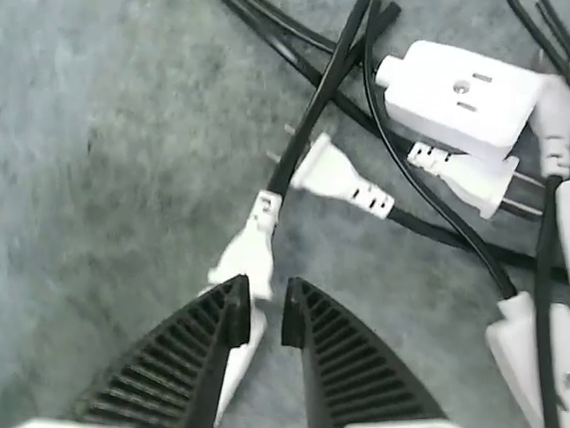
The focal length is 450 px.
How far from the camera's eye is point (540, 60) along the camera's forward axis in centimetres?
18.7

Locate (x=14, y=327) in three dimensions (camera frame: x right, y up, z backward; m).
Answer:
(-0.116, -0.049, -0.194)

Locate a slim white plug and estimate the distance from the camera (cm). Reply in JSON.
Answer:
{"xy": [246, 248], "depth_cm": 16.8}

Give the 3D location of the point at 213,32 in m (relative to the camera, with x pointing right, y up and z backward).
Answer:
(-0.031, 0.079, -0.199)

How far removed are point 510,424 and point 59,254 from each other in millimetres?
197

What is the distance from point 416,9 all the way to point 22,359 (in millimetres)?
225

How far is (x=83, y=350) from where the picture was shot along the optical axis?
191 millimetres

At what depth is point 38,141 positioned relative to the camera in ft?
0.658

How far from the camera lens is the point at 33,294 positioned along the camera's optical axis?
0.638 feet

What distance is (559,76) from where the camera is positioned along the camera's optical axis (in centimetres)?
17.5

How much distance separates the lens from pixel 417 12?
0.635 feet

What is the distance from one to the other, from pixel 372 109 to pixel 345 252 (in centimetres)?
5.9

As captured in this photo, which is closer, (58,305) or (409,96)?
(409,96)

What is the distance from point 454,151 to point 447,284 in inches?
2.13

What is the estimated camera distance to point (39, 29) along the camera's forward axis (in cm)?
20.5

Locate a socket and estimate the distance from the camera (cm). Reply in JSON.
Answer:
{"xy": [462, 92], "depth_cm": 16.6}

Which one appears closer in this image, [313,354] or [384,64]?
[313,354]

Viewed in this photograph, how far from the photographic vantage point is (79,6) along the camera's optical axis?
0.671 feet

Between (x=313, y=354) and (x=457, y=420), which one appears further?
(x=457, y=420)
